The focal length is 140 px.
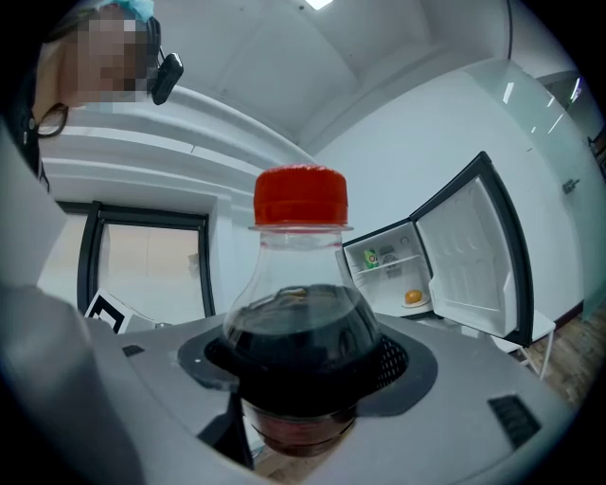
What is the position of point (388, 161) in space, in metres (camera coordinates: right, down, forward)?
(0.743, -0.692, 1.031)

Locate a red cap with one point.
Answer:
(300, 197)

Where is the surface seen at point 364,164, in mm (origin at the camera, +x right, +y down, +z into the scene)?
(577, -727, 1188)

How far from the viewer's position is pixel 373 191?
3.692 ft

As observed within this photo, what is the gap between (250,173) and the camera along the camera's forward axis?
1.07m

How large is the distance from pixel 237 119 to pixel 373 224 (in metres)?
1.36

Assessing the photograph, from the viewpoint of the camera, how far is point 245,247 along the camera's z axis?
3.617 feet

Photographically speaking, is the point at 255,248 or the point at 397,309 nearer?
the point at 397,309

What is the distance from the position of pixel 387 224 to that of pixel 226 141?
1.35 metres

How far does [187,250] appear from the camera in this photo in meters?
0.88

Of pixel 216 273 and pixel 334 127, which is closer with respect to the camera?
pixel 216 273

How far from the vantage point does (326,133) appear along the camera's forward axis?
1.52 meters

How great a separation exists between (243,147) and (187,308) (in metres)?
1.22

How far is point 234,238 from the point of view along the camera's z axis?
105.4 centimetres

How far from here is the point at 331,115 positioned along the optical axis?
4.735 feet

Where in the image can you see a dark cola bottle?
(301, 322)

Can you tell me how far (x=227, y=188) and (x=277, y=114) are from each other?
1.25 metres

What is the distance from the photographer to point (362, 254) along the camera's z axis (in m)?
0.87

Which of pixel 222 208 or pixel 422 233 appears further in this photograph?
pixel 222 208
